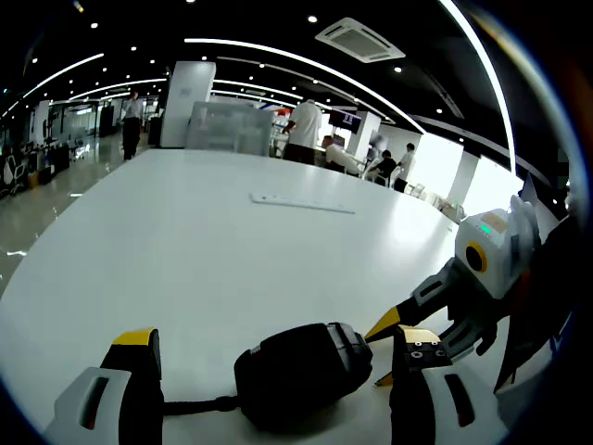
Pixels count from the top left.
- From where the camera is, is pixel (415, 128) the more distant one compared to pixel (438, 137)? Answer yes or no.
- Yes.
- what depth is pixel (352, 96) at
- Approx. 437 cm.
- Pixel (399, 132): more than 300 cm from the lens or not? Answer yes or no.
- Yes.
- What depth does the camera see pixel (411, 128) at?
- Approx. 473 cm.
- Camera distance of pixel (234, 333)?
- Approx. 16 cm.
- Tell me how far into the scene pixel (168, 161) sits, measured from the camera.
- Approx. 57 cm.
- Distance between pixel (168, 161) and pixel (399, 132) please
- Approx. 712 cm.
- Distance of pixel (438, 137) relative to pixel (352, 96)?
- Approx. 287 cm.
